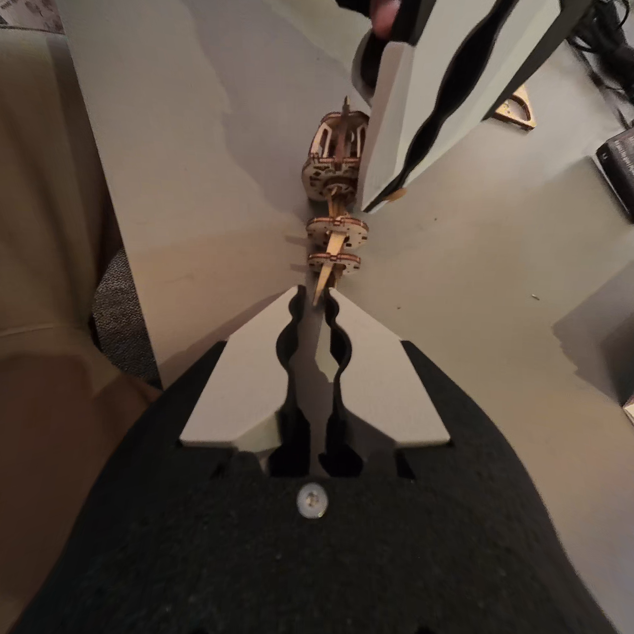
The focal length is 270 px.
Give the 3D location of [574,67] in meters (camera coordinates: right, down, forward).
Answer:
(0.344, -0.334, 0.355)

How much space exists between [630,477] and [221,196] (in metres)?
0.340

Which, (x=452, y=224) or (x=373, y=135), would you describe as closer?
(x=373, y=135)

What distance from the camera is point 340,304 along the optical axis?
117 mm

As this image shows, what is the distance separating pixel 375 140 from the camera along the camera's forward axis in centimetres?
11.9

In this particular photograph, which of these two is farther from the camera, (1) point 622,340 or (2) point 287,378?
(1) point 622,340

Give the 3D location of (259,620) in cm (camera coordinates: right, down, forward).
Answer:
(-0.8, 4.2, 3.7)

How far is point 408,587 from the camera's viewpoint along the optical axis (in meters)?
0.040

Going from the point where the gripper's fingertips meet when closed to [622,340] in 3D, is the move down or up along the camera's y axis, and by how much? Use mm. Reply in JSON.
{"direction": "down", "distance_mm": 35}

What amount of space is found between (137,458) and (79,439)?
13.5 centimetres

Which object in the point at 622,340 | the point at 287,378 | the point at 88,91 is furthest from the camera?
the point at 622,340

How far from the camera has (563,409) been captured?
0.627 feet

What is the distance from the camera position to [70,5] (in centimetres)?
16.1

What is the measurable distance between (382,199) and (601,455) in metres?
0.237

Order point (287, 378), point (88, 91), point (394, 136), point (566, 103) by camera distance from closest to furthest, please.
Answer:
point (287, 378), point (394, 136), point (88, 91), point (566, 103)

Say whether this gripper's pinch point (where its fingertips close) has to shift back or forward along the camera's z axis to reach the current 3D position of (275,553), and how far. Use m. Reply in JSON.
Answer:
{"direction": "back", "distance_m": 0.109}

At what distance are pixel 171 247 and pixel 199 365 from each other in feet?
0.285

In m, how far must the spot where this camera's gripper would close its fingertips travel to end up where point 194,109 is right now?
0.140

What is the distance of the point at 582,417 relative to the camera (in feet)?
0.636

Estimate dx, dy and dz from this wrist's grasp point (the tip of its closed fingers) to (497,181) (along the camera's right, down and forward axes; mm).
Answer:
(164, -108, 89)

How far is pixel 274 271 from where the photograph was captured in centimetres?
15.6

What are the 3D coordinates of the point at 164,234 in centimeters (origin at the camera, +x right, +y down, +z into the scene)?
(-8.2, -4.4, 14.2)

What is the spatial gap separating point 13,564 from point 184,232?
0.561ft

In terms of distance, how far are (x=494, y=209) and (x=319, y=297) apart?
18.9cm

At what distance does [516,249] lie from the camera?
0.223 m

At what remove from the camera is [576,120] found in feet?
1.038

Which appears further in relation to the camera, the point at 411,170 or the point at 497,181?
the point at 497,181
